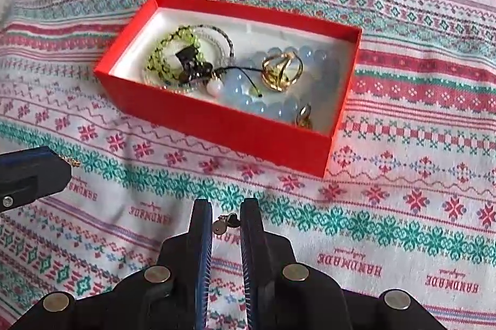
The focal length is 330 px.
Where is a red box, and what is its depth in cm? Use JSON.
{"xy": [277, 142], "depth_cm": 20.3}
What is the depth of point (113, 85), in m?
0.24
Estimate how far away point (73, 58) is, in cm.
31.7
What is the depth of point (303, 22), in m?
0.23
